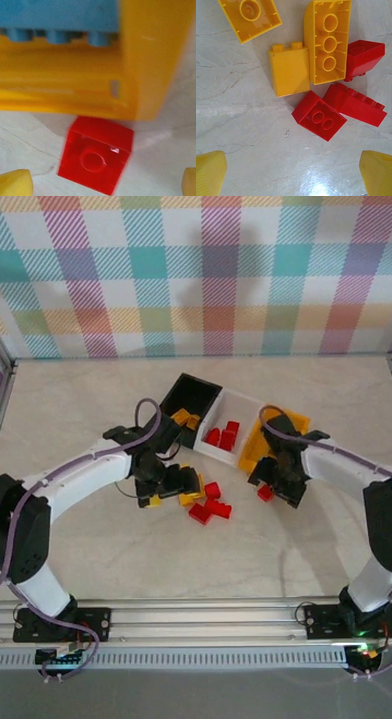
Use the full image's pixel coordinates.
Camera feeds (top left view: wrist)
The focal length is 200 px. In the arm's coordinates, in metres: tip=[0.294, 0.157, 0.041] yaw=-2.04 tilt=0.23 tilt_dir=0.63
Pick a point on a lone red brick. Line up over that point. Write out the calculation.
Lone red brick: pixel (95, 153)
Going straight down, the gripper lands at: (109, 168)
Gap right in the image ≈ -0.007 m
Gap up in the image ≈ 0.008 m
Image right, in the arm's axes = (cos(yaw), sin(yaw)) = (cos(-2.04), sin(-2.04)) = (-0.452, -0.892)
Image up, in the arm's axes = (-sin(yaw), cos(yaw)) = (0.892, -0.452)
Move = gap right × image right + gap up × image up = -0.007 × (-0.452, -0.892) + 0.008 × (0.892, -0.452) = (0.010, 0.003) m
Target = tip + move = (0.294, 0.157) + (0.010, 0.003) = (0.304, 0.160) m
Distance to move = √(0.010² + 0.003²) = 0.010 m
Already lined up (within 0.02 m)? 0.010 < 0.02, so yes
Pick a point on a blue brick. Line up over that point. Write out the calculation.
Blue brick: pixel (29, 5)
Going straight down, the gripper lands at: (109, 168)
Gap right in the image ≈ -0.025 m
Gap up in the image ≈ 0.073 m
Image right, in the arm's axes = (cos(yaw), sin(yaw)) = (cos(-2.04), sin(-2.04)) = (-0.452, -0.892)
Image up, in the arm's axes = (-sin(yaw), cos(yaw)) = (0.892, -0.452)
Move = gap right × image right + gap up × image up = -0.025 × (-0.452, -0.892) + 0.073 × (0.892, -0.452) = (0.076, -0.011) m
Target = tip + move = (0.294, 0.157) + (0.076, -0.011) = (0.370, 0.146) m
Distance to move = √(0.076² + (-0.011)²) = 0.077 m
Already lined up (within 0.02 m)? 0.077 ≥ 0.02, so no
